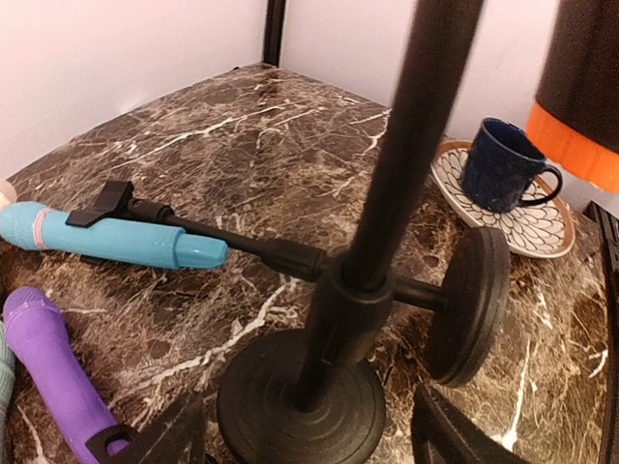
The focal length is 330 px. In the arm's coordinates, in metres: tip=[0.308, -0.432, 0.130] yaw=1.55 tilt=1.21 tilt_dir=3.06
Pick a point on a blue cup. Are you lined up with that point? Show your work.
Blue cup: pixel (504, 163)
Going straight down, the gripper lands at: (285, 449)
Error right in the image ≈ 0.218 m
Error up in the image ≈ 0.237 m
Image right, in the arm's axes = (cos(yaw), sin(yaw)) = (cos(1.55), sin(1.55)) = (0.021, 1.000)
Image up, in the arm's axes = (-sin(yaw), cos(yaw)) = (-1.000, 0.021)
Move = error right * image right + error up * image up = 0.218 * (0.021, 1.000) + 0.237 * (-1.000, 0.021) = (-0.232, 0.223) m
Goal = tip + move = (0.308, -0.432) + (-0.232, 0.223) = (0.076, -0.209) m
Length of the move = sqrt((-0.232)^2 + 0.223^2) = 0.322 m
Lined up (within 0.02 m)? 0.322 >= 0.02, so no
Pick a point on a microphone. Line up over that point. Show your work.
Microphone: pixel (31, 226)
Going straight down, the gripper lands at: (285, 449)
Error right in the image ≈ -0.227 m
Error up in the image ≈ 0.134 m
Image right, in the arm's axes = (cos(yaw), sin(yaw)) = (cos(1.55), sin(1.55)) = (0.021, 1.000)
Image up, in the arm's axes = (-sin(yaw), cos(yaw)) = (-1.000, 0.021)
Move = error right * image right + error up * image up = -0.227 * (0.021, 1.000) + 0.134 * (-1.000, 0.021) = (-0.139, -0.224) m
Goal = tip + move = (0.308, -0.432) + (-0.139, -0.224) = (0.169, -0.656) m
Length of the move = sqrt((-0.139)^2 + (-0.224)^2) = 0.264 m
Already lined up (within 0.02 m)? 0.264 >= 0.02, so no
